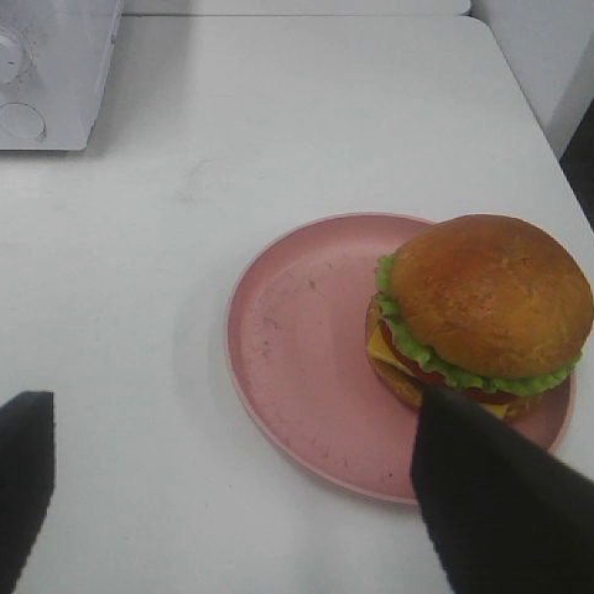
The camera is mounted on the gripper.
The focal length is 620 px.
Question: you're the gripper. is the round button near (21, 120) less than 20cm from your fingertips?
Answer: No.

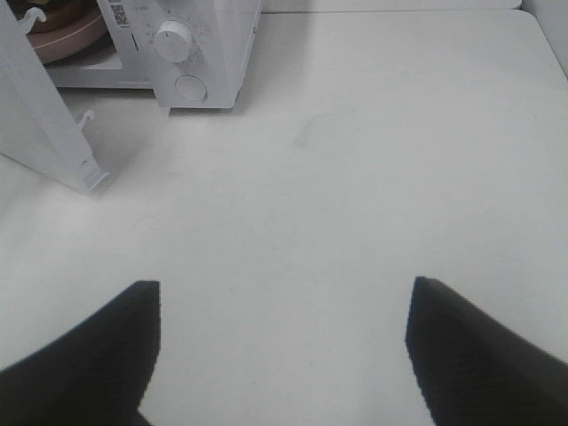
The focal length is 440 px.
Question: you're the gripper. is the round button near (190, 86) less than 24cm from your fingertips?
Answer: No.

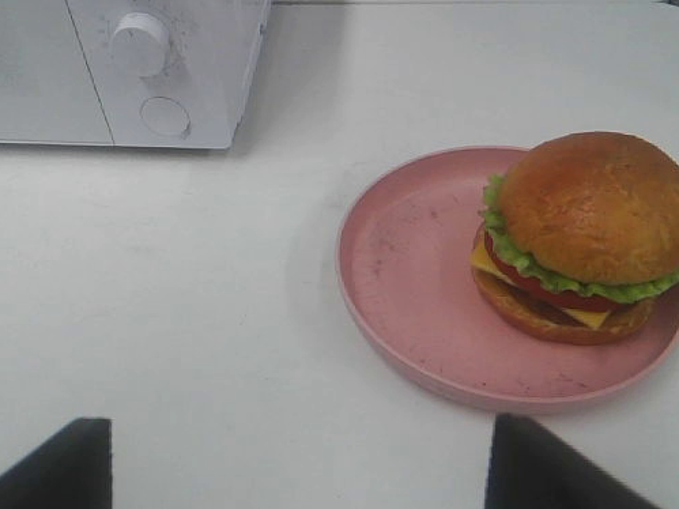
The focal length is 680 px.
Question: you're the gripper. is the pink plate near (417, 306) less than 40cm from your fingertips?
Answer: Yes.

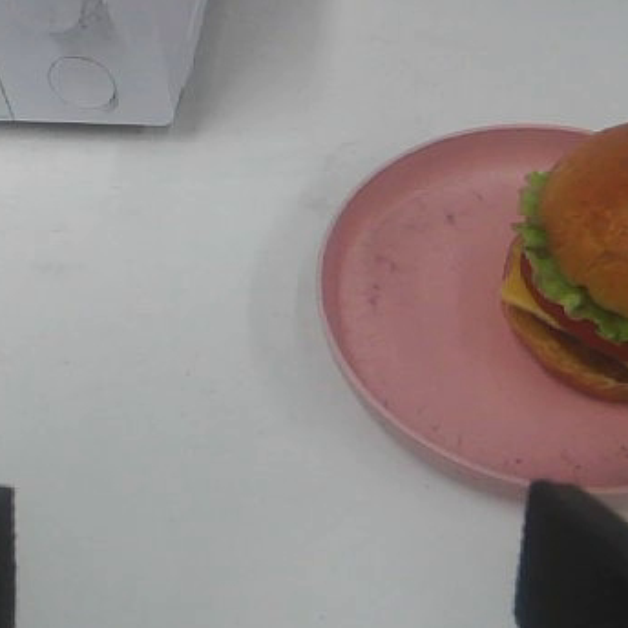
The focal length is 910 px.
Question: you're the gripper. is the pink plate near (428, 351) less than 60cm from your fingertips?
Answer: Yes.

